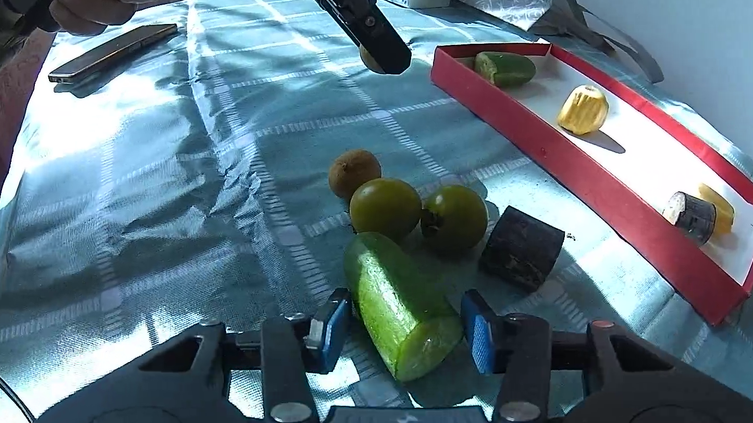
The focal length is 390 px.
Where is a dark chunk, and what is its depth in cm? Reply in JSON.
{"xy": [519, 247], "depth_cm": 17.6}
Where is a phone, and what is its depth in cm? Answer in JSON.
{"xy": [113, 51], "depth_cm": 30.9}
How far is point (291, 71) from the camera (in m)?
0.330
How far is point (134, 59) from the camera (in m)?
0.327
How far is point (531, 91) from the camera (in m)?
0.363
